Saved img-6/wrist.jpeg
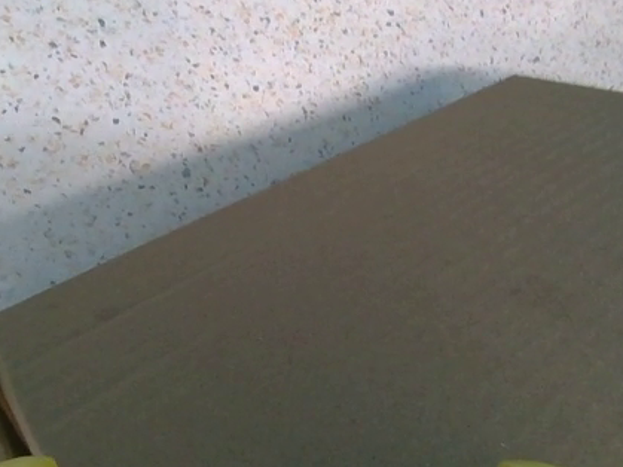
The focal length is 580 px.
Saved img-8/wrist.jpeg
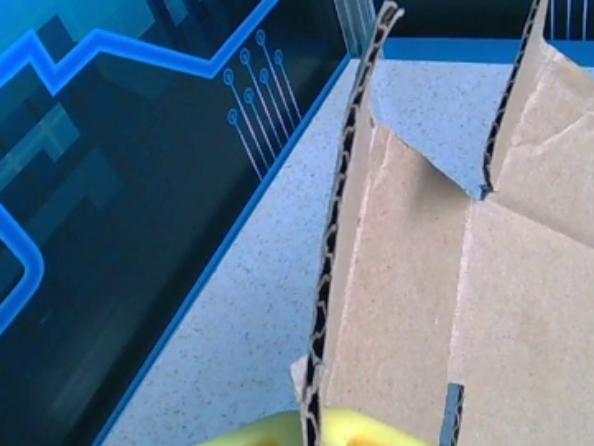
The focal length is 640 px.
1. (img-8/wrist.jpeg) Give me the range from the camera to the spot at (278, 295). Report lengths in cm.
61.8
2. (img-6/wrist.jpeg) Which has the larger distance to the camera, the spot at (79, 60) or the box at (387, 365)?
spot at (79, 60)
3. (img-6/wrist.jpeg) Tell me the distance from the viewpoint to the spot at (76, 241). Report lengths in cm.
23.4
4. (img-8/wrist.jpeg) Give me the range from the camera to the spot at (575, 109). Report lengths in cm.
18.2
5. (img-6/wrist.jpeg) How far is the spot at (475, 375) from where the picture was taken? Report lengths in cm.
13.3
